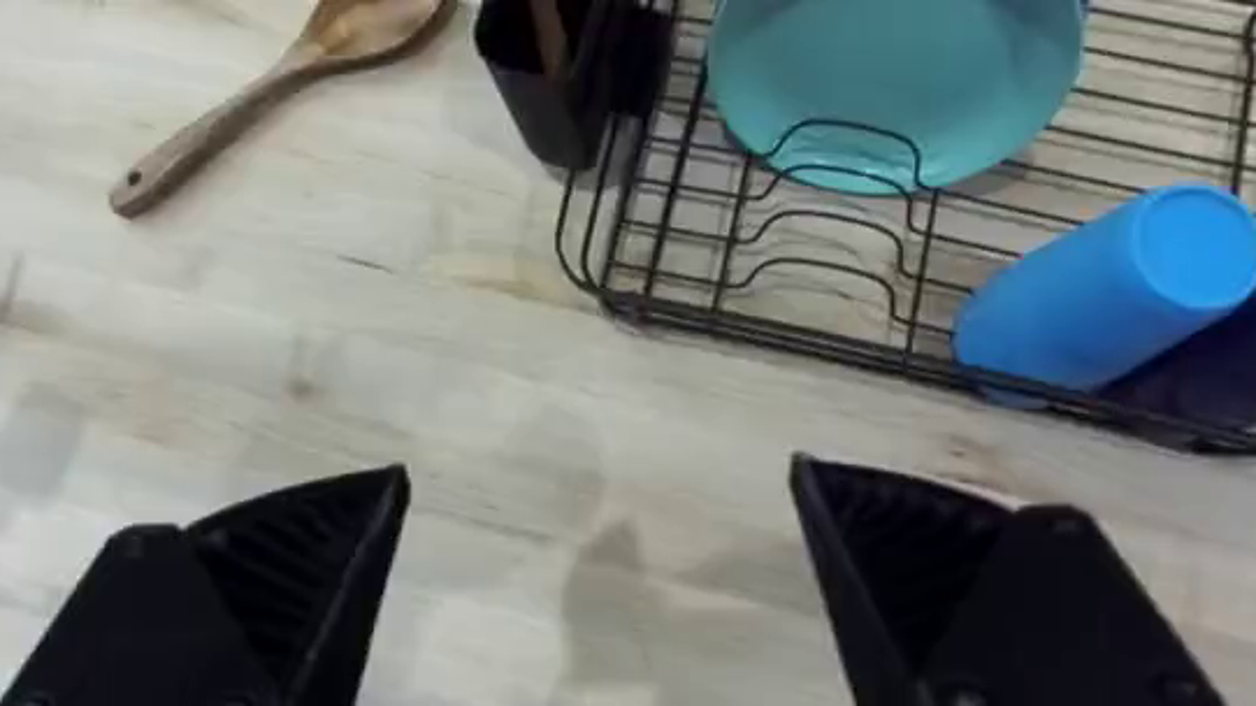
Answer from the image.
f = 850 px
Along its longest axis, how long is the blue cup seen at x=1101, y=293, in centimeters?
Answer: 13.7 centimetres
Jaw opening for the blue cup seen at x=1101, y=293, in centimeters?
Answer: 6.6 centimetres
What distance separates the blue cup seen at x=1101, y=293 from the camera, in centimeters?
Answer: 34.4 centimetres
